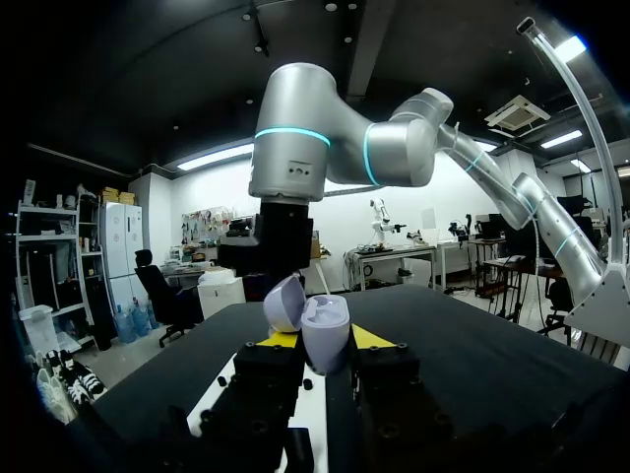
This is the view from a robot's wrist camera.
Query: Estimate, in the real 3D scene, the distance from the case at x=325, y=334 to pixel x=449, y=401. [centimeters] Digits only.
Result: 19.3
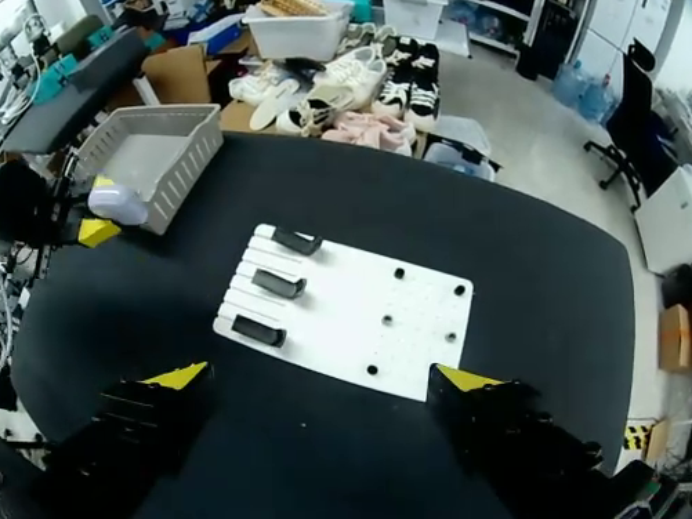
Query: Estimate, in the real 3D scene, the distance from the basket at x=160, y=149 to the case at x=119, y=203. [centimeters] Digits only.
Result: 41.9
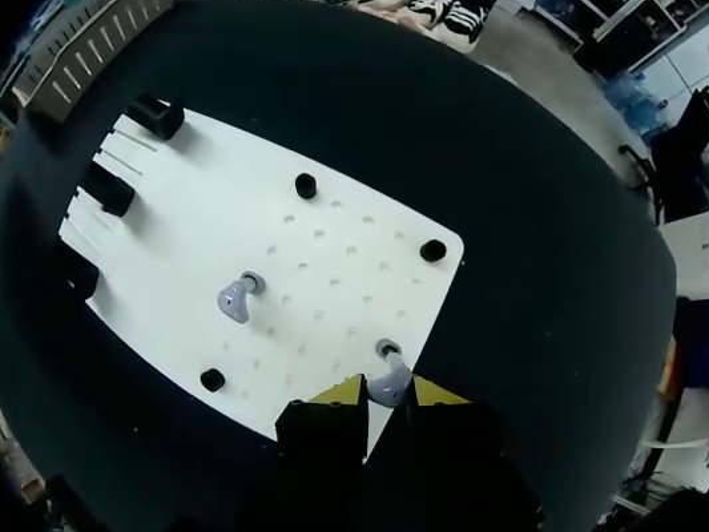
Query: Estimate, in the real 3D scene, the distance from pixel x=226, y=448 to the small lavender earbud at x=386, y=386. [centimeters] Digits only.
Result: 12.3
